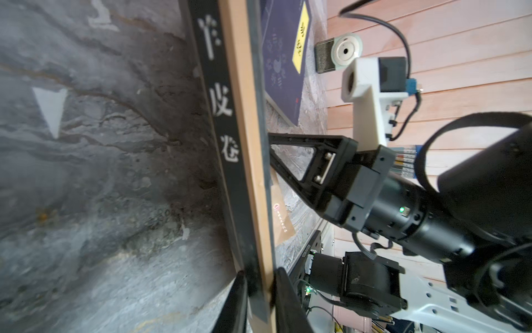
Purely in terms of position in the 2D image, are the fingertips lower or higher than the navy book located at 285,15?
Lower.
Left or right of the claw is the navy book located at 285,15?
Right.
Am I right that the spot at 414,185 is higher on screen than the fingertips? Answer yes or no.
Yes.
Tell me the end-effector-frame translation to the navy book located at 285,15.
Right 1.2 inches, up 5.6 inches, forward 8.7 inches.
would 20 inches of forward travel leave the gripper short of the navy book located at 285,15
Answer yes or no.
No.
